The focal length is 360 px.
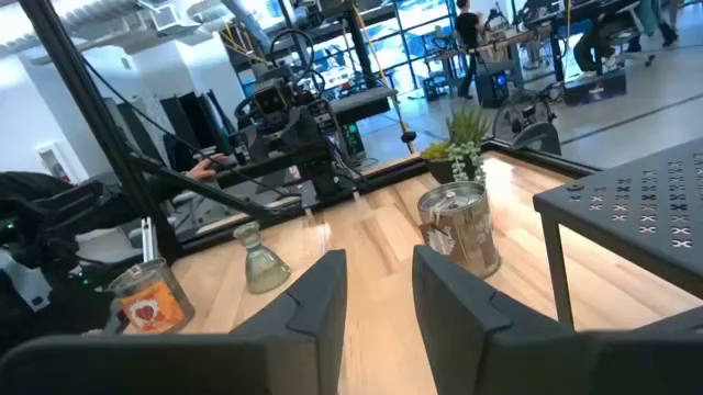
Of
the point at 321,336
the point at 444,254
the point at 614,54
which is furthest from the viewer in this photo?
the point at 614,54

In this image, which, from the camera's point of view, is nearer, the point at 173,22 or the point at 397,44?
the point at 173,22

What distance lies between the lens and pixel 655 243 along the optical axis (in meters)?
0.15

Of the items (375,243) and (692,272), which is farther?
(375,243)

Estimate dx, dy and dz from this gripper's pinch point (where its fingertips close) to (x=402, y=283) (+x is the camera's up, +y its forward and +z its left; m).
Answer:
(-0.081, 0.315, -0.053)

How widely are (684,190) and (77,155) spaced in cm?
607.1

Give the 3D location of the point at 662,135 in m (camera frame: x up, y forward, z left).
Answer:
(0.459, 2.508, -2.238)

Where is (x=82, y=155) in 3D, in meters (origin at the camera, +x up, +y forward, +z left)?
(0.612, 4.825, 3.645)

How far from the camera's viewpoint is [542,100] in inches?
108.02

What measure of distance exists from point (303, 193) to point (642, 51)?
598.4 centimetres

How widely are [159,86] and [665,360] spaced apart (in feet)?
17.34

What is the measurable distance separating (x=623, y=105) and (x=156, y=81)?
5.20 metres

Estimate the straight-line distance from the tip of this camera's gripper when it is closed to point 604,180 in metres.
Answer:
0.19

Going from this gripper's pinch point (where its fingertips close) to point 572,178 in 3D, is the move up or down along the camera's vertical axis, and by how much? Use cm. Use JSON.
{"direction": "up", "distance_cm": 5.1}

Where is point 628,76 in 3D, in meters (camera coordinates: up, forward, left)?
(1.457, 4.142, -3.296)

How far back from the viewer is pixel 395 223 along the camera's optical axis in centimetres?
58.6

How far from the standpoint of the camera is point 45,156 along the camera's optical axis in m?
4.70

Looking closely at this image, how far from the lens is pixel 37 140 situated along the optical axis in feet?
15.26

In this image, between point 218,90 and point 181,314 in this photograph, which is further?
point 218,90

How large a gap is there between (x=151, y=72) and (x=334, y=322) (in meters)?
5.28

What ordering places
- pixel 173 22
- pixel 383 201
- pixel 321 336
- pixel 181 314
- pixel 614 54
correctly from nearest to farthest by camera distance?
pixel 321 336
pixel 181 314
pixel 383 201
pixel 173 22
pixel 614 54

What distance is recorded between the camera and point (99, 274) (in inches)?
30.52

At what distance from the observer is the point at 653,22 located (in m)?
4.27

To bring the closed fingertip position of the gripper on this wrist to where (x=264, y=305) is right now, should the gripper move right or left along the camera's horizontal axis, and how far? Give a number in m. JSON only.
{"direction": "left", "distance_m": 0.125}

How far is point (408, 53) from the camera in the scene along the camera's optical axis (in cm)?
439.2

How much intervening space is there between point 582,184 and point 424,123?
4681mm

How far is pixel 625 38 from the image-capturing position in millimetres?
4187
